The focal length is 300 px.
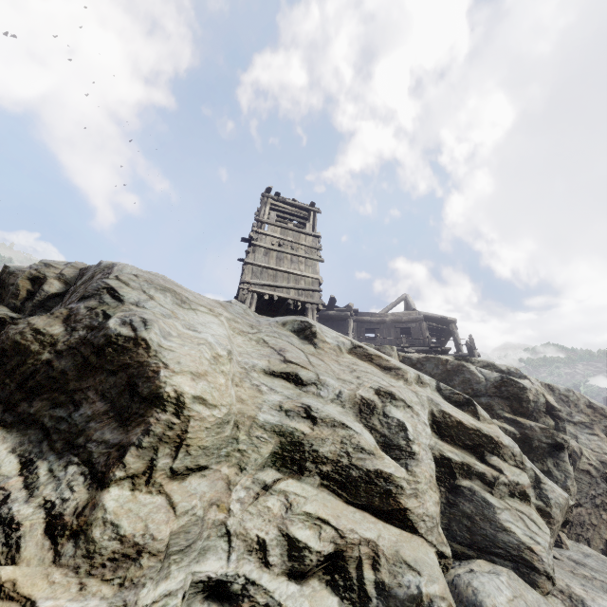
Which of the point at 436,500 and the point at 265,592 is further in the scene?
the point at 436,500

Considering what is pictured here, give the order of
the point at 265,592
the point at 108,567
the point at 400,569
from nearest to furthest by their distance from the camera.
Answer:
the point at 108,567 → the point at 265,592 → the point at 400,569

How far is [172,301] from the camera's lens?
142 inches

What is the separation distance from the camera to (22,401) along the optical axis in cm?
263

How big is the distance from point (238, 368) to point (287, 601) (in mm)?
2114

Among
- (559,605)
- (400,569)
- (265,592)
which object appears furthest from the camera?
(559,605)

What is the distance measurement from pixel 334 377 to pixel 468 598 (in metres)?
2.70

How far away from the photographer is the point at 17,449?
2.39 metres

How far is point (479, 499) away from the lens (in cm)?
441

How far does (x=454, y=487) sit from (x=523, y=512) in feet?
3.30

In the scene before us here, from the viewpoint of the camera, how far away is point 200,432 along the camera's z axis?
2502 millimetres

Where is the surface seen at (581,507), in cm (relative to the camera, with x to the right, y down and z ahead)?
(724, 532, 789)

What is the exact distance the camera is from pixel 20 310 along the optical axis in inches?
166

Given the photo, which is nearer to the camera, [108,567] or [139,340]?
[108,567]

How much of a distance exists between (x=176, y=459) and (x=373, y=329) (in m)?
20.3

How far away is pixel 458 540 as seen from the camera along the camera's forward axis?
424cm

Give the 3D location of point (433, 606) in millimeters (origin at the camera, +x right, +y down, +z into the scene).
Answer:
(1163, 2703, 2707)

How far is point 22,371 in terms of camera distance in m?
2.71

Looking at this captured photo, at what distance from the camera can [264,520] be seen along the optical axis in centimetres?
272

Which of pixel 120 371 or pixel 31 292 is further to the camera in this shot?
pixel 31 292

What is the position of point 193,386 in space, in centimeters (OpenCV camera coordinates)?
(-89, 67, 246)

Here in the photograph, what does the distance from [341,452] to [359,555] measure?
90 centimetres

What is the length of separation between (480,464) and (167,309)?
5.31 metres
